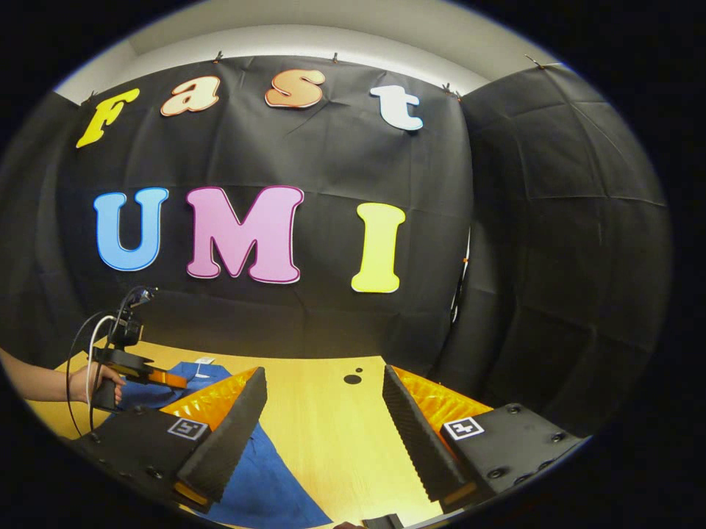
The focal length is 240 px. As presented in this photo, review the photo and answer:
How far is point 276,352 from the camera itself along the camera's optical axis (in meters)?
0.713

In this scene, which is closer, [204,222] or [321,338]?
[204,222]

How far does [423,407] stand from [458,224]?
854mm

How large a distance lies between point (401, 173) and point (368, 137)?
6.97 inches

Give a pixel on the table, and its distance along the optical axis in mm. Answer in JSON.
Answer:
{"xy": [332, 433], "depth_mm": 382}

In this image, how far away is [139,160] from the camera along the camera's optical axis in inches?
18.27

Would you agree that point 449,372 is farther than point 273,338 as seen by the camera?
Yes

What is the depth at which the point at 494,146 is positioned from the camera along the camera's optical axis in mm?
721

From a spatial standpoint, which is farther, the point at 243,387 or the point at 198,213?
the point at 198,213

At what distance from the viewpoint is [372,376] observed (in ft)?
2.176

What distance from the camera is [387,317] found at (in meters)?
0.778

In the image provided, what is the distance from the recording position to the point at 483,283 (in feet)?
2.578

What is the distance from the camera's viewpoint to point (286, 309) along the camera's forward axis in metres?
0.680

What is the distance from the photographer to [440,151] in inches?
30.76

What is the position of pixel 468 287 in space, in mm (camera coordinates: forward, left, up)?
(831, -449, -96)

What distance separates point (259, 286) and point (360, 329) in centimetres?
36.8

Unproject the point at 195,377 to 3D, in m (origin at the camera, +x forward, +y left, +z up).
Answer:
(0.477, 0.429, -0.363)

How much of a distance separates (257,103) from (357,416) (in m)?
1.099
